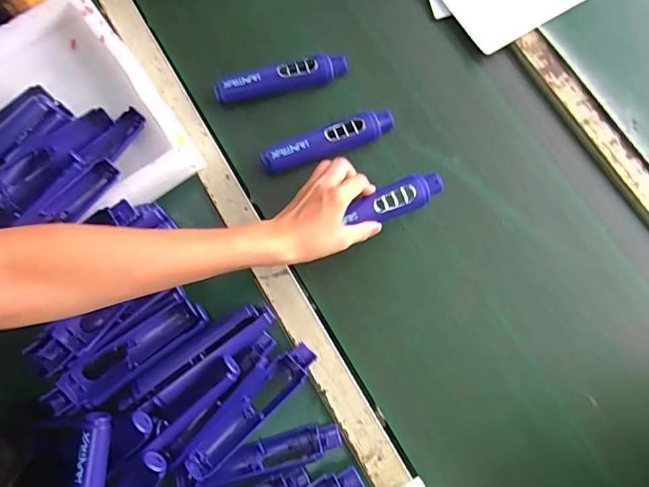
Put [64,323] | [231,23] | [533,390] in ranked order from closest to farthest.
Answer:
[64,323] < [533,390] < [231,23]

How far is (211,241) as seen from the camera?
1.365 feet

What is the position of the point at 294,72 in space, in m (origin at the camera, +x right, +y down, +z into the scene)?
(-0.038, -0.219, 0.595)

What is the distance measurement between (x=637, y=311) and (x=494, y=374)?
0.19 meters

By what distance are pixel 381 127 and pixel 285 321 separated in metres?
0.27

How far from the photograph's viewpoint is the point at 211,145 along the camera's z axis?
600 mm

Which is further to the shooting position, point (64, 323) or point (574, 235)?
point (574, 235)

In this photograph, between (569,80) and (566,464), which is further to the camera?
(569,80)

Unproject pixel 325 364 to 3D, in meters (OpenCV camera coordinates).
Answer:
(0.001, 0.139, 0.534)

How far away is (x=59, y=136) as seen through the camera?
54.0 centimetres

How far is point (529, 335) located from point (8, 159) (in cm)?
63.8

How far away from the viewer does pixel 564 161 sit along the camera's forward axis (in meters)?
0.60

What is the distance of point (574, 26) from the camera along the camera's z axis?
629 mm

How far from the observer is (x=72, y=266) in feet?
1.15

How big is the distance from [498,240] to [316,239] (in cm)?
24.0

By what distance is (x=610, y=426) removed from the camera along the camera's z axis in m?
0.52

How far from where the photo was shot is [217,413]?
1.645 feet

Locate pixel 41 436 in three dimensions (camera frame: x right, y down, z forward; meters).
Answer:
(-0.301, 0.206, 0.494)

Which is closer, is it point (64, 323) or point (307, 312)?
point (64, 323)

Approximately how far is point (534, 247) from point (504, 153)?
0.14m

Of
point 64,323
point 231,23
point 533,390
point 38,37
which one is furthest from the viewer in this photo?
point 231,23

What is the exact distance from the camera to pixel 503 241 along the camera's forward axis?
56.2 cm

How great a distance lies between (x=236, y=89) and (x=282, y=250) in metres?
0.26
